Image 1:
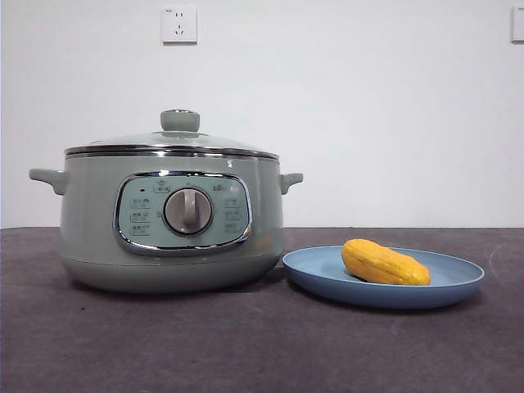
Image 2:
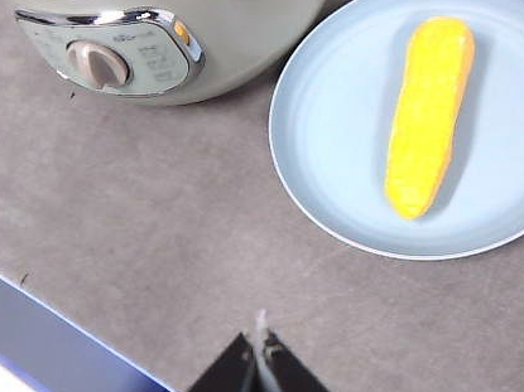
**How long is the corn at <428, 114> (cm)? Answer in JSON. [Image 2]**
{"answer_cm": 13.1}

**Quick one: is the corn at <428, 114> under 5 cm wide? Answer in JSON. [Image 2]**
{"answer": true}

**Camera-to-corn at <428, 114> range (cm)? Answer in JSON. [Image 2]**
{"answer_cm": 34.3}

